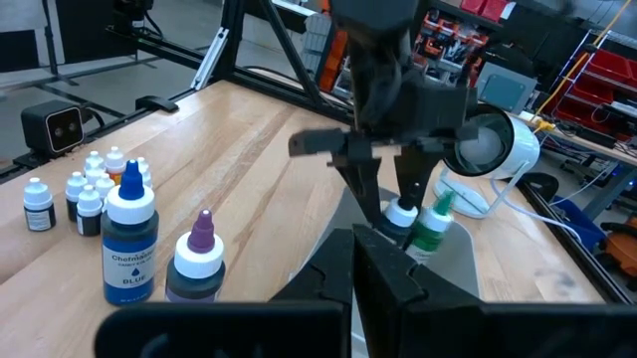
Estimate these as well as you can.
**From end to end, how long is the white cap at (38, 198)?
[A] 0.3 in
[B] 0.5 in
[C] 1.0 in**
C

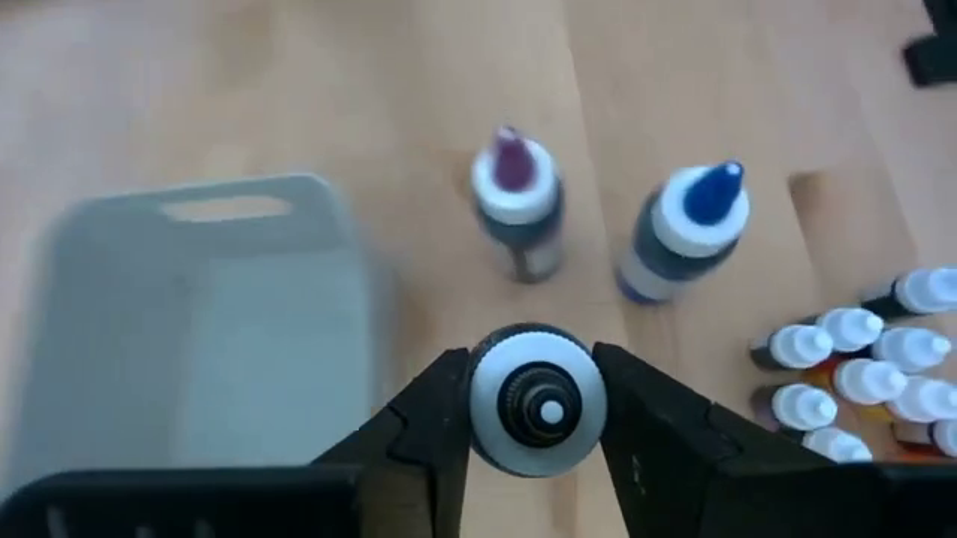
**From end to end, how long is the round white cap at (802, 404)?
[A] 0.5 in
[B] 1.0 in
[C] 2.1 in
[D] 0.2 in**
B

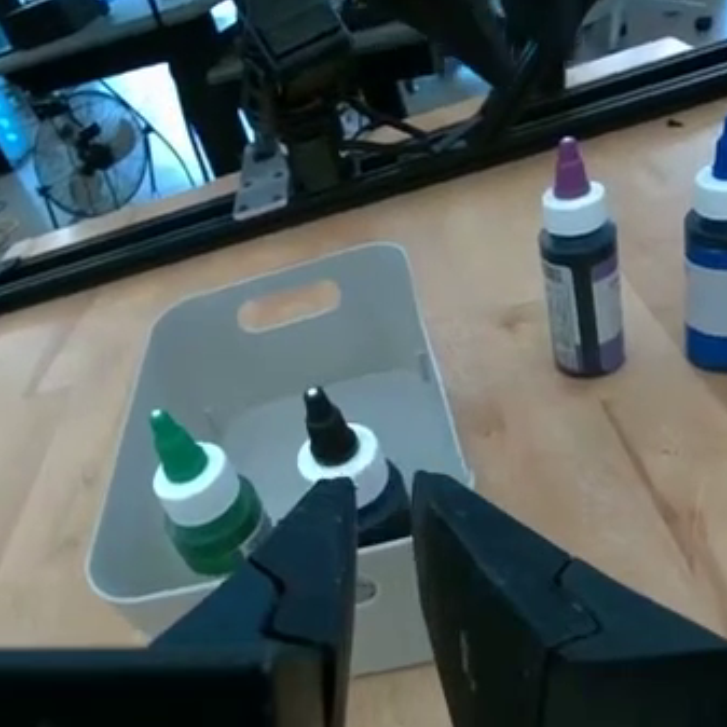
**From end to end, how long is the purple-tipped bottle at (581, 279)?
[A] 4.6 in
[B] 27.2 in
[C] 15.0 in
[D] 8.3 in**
A

